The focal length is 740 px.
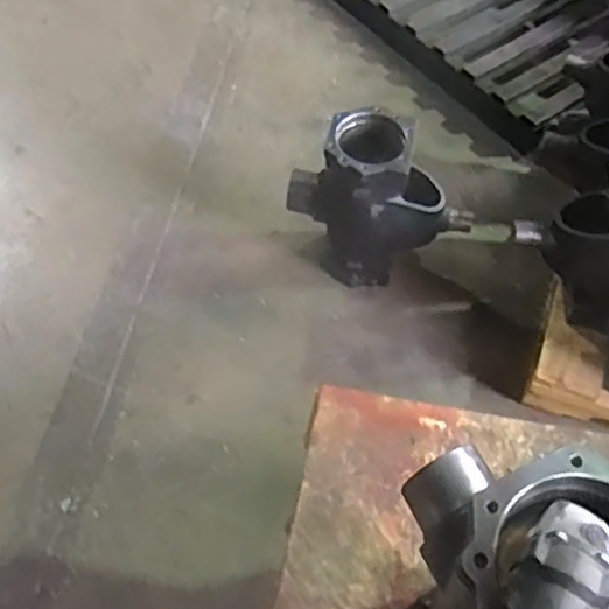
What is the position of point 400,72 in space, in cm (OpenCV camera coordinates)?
(29.3, -70.3, 222.2)

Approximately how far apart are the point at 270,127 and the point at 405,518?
1369 millimetres

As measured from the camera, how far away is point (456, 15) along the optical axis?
7.317 ft

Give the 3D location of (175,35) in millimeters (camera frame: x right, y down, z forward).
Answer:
(-404, -852, 2378)

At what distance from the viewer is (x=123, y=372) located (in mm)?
1726

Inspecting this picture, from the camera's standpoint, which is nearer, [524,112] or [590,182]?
[590,182]

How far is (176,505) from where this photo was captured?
157.0 centimetres

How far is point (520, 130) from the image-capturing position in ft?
6.437

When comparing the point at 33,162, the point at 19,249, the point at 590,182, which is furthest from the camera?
the point at 33,162

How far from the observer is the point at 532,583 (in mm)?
507

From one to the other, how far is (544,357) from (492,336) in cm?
18.2

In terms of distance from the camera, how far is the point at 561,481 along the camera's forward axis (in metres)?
0.609

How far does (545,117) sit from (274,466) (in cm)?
121.2

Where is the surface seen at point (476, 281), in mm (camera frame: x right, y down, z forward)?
(441, -58, 1867)

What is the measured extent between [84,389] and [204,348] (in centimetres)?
27.8

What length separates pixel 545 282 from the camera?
5.872 ft

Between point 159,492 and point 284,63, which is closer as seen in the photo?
point 159,492

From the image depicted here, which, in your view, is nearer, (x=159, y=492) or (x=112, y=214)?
(x=159, y=492)

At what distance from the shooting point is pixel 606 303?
157.8cm

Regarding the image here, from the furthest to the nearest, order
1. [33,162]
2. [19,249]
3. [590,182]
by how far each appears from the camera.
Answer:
[33,162] → [19,249] → [590,182]

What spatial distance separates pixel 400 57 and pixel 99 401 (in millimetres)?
1336

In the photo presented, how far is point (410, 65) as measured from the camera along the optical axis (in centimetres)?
221.9

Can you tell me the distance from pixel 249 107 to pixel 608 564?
183.2 centimetres
